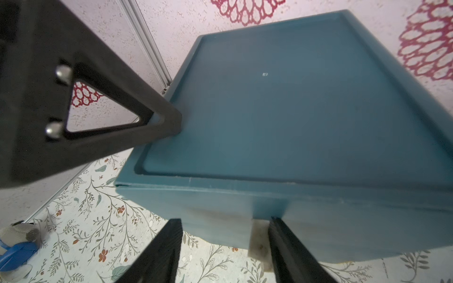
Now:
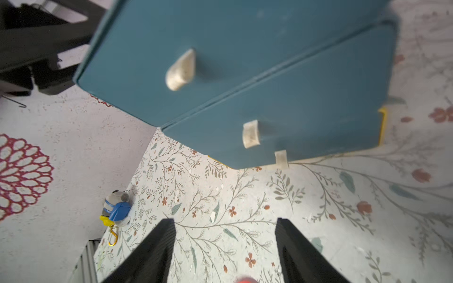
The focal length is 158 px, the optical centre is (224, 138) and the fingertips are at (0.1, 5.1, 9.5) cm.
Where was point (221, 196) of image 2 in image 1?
[187, 270]
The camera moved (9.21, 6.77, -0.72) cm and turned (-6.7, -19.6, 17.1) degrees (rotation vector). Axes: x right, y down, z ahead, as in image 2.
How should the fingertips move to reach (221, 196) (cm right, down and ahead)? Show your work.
Match in image 1: (187, 270)
Lens distortion: small
Without the rotation = (187, 270) rotated by (6.7, 19.6, -17.1) degrees = (277, 240)
Shift in x = 277 - 221 = 56 px
Pixels from centre = 277 - 224 = 53 px
Depth = (focal length · move right - pixels from centre · move ahead) / shift = (158 · 9.21 - 53 · (-0.72)) / 56 = (1455.18 - (-38.16)) / 56 = 1493.34 / 56 = 26.7 cm
Right of the camera ≈ -0.6 cm
Down from the camera ≈ 9.1 cm
From the fingertips = (right, down, depth) - fingertips = (-0.6, 9.1, 26.7) - (0.1, 5.1, 9.5) = (-0.7, 4.0, 17.2) cm
Between the fingers? no
